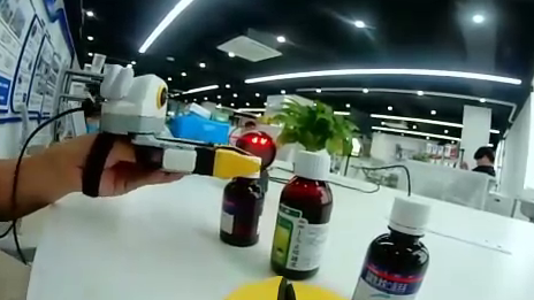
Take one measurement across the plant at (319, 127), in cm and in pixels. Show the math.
Real span ≈ 32.1 cm
Edge pixels: (275, 117), (353, 135)
Apparent span = √((353 - 275)² + (135 - 117)²) = 80 px
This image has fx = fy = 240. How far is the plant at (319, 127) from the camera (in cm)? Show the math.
Distance = focal length · real span / apparent span = 240 · 32.1 / 80 = 96.3 cm
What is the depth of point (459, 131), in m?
4.497
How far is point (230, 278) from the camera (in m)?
0.189
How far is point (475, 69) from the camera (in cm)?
296.4
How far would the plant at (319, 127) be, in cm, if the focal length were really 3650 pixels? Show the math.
Distance = focal length · real span / apparent span = 3650 · 32.1 / 80 = 1464.6 cm
